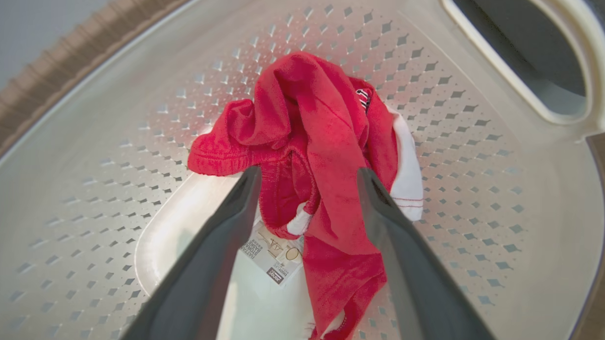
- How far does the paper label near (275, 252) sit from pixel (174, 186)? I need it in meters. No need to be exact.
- 0.11 meters.
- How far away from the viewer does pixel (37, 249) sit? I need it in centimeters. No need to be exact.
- 11 centimeters.
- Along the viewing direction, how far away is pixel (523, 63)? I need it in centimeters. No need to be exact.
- 12 centimeters.
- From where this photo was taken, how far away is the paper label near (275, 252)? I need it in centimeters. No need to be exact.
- 23 centimeters.
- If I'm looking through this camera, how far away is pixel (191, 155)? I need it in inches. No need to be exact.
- 7 inches.
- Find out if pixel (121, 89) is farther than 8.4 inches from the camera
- No.
